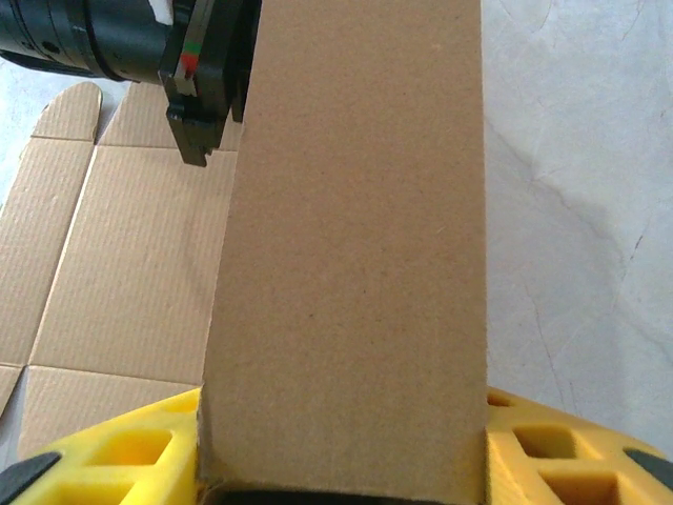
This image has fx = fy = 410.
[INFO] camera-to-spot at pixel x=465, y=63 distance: 87 mm.
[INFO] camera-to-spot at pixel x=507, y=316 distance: 229 mm.
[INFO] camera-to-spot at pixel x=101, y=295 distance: 243 mm.
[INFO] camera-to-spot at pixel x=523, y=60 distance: 279 mm.
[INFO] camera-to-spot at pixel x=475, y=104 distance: 84 mm.
